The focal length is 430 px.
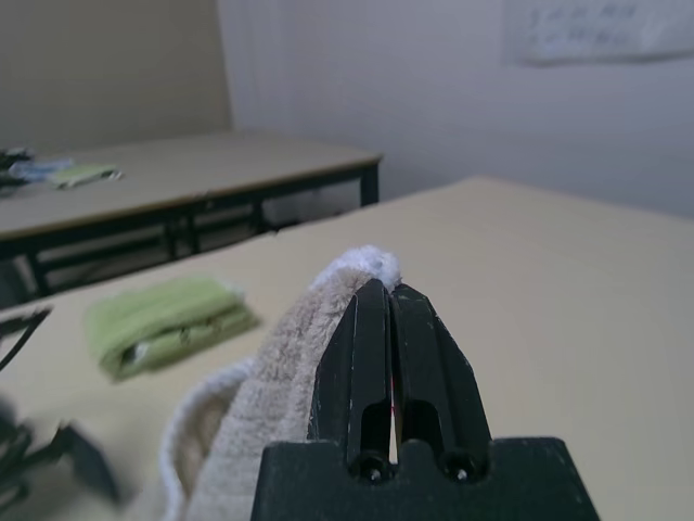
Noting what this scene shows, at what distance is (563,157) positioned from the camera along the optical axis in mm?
1170

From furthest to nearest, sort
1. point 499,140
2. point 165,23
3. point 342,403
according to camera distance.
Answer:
point 165,23 → point 499,140 → point 342,403

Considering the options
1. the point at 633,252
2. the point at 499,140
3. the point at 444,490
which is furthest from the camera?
the point at 499,140

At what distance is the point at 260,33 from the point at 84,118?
980mm

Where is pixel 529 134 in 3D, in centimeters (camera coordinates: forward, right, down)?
(123.4, 55.0, -37.5)

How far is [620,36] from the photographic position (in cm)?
98.8

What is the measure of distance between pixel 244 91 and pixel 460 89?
4.348ft

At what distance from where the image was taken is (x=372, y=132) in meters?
1.794

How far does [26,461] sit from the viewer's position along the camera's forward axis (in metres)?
0.294

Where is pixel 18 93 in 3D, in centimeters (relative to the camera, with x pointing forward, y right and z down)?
(169.9, -131.2, -68.5)

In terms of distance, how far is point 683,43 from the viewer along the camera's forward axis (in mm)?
898

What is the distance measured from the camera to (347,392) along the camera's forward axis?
87 mm

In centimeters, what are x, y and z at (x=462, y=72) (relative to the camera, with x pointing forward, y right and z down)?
(136.8, 39.2, -61.7)

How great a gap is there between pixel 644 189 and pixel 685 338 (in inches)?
27.60

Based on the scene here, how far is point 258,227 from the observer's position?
183.3 cm

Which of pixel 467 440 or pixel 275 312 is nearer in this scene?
pixel 467 440

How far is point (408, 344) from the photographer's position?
3.83 inches

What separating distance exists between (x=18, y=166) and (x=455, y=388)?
4.877 feet

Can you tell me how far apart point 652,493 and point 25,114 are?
7.345 feet

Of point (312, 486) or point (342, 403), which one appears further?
point (342, 403)

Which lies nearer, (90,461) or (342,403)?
(342,403)

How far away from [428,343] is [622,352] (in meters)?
0.467

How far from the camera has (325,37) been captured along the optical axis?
1.898m
